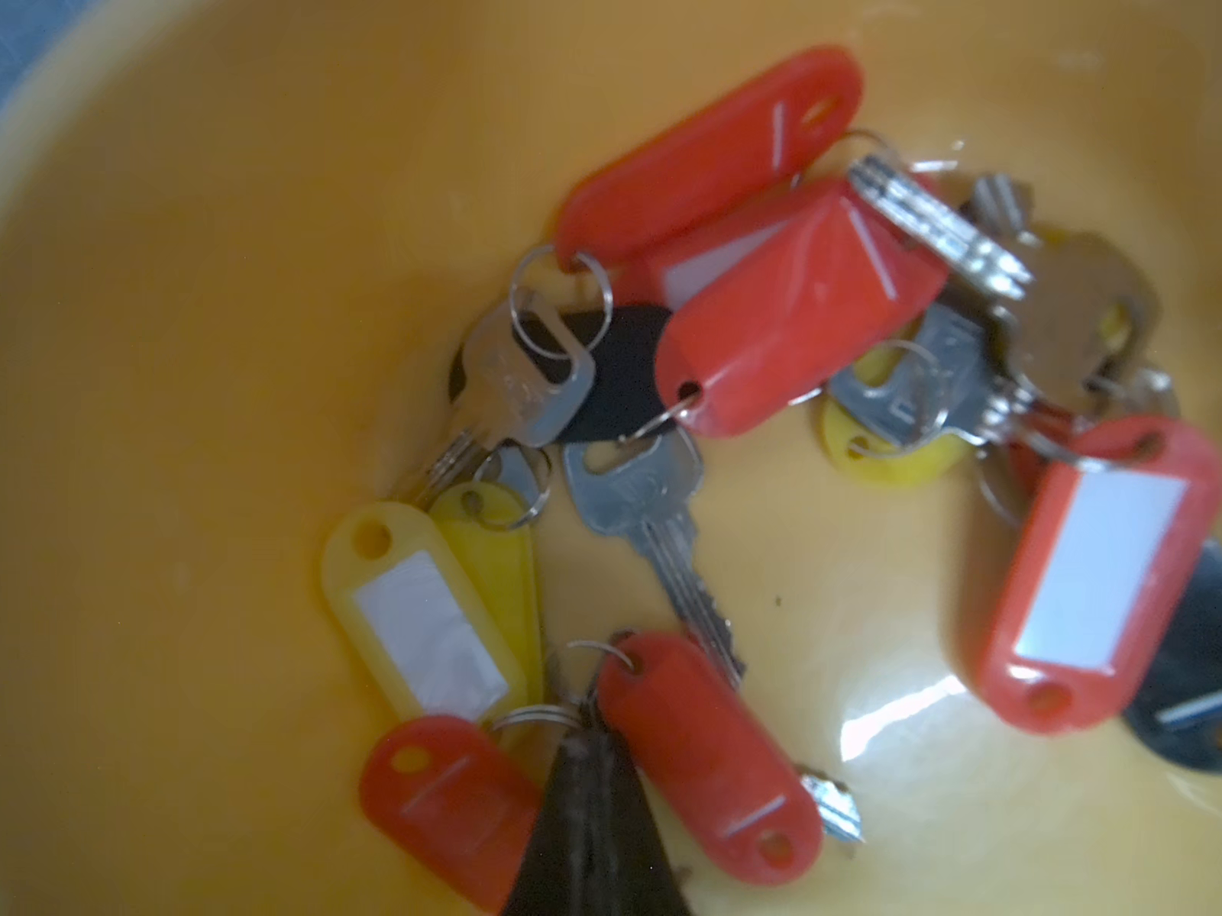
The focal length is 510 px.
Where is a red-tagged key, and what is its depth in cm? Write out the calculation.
Position in the image: (724, 774)
Opposite edges: (663, 795), (757, 722)
Size in pixels = √((757 - 663)² + (795 - 722)²) = 119 px
Physical size ≈ 2.1 cm
Depth = focal length · physical size / size in pixels = 510 · 2.1 / 119 = 9.0 cm
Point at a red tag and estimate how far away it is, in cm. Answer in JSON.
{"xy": [449, 796], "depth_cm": 8.4}
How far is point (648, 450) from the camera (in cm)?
9.3
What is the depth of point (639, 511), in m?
0.10
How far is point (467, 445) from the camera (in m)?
0.10
